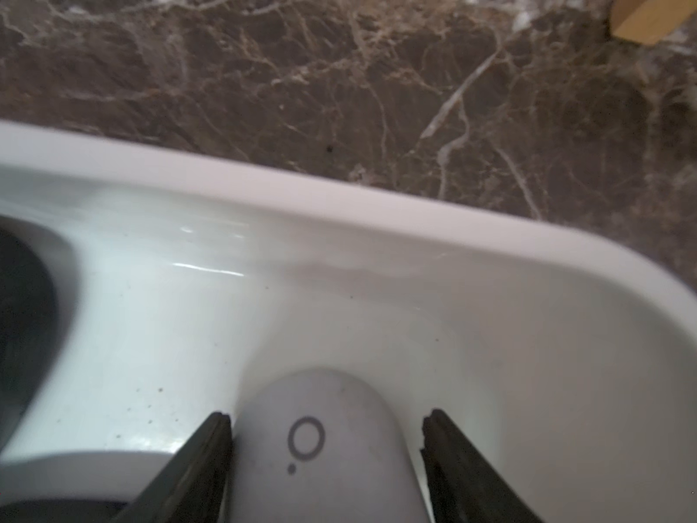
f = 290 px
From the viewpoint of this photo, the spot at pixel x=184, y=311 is 10 centimetres away.
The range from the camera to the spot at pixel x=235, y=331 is 10 centimetres.
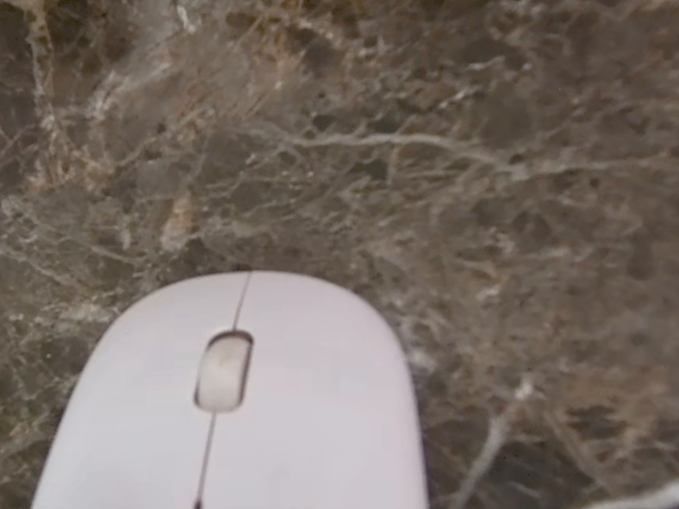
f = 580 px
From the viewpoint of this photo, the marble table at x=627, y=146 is 13 centimetres away.
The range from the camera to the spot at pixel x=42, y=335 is 12 centimetres.
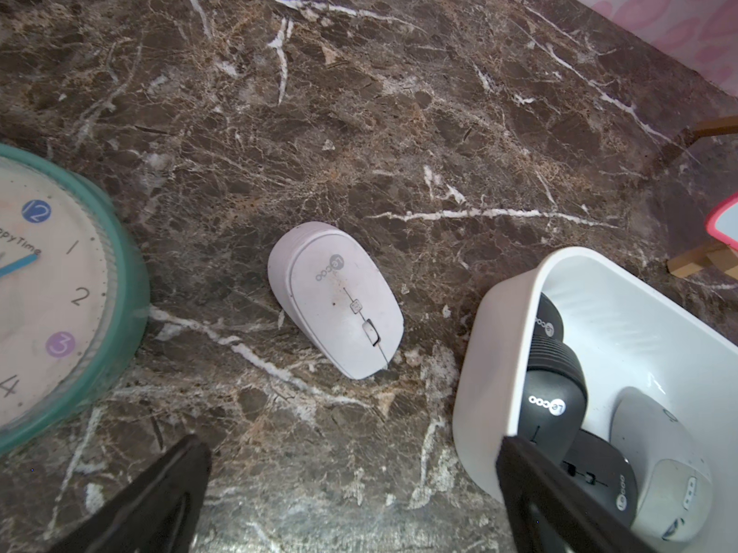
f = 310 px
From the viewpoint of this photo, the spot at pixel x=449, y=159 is 27 centimetres away.
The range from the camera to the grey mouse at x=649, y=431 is 26 centimetres.
